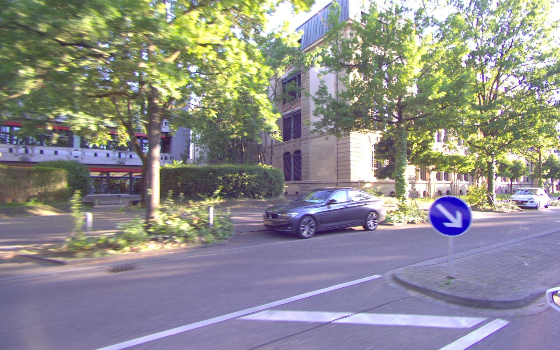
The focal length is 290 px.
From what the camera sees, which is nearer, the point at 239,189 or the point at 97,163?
the point at 239,189

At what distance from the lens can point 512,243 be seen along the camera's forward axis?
23.3ft

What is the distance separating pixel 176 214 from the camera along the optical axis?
8.03 m

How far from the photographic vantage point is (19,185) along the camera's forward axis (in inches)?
538

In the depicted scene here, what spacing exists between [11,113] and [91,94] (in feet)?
10.3

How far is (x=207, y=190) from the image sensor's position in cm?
1772

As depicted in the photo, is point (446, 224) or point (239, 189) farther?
point (239, 189)

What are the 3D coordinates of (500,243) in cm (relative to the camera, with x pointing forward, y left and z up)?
(713, -543, -157)

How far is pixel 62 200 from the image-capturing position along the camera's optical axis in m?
15.5

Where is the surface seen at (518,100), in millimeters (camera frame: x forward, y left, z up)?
(15750, -12947, 4024)

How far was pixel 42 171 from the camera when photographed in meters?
14.4

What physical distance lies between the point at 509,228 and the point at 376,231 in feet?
15.2

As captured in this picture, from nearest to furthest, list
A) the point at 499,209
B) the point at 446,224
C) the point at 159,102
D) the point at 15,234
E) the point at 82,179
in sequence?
the point at 446,224 < the point at 159,102 < the point at 15,234 < the point at 499,209 < the point at 82,179

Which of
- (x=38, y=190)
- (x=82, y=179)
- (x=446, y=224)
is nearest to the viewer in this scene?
(x=446, y=224)

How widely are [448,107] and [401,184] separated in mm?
3851

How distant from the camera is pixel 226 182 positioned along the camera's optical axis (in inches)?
693

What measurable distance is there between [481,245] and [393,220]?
4.71m

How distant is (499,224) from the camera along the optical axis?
10.7 m

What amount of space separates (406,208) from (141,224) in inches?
422

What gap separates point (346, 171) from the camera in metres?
27.3

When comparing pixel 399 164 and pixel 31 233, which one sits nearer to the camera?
pixel 31 233

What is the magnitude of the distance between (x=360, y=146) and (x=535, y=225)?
59.7 feet

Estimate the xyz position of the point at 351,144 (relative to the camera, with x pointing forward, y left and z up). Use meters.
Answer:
(27.29, -6.56, 2.98)
